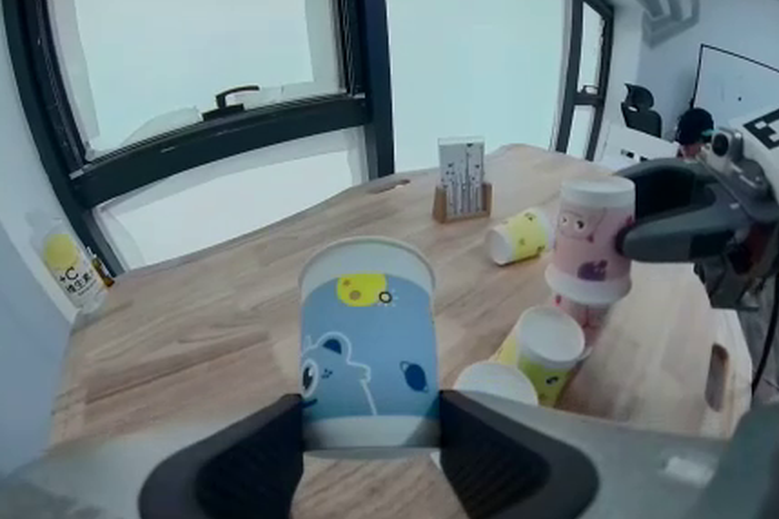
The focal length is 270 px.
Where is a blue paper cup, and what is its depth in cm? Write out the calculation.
Location: (371, 329)
Edges: (300, 343), (436, 343)
Apparent size = 436 - 300 = 136 px
Real size ≈ 5.2 cm
Depth = focal length * real size / apparent size = 270 * 5.2 / 136 = 10.3 cm
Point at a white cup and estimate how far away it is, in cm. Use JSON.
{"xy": [498, 383], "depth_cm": 15.6}
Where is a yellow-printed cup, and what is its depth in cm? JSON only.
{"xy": [552, 352], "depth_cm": 16.6}
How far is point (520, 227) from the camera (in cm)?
34.2
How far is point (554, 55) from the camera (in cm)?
128.7
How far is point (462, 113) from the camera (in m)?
1.09
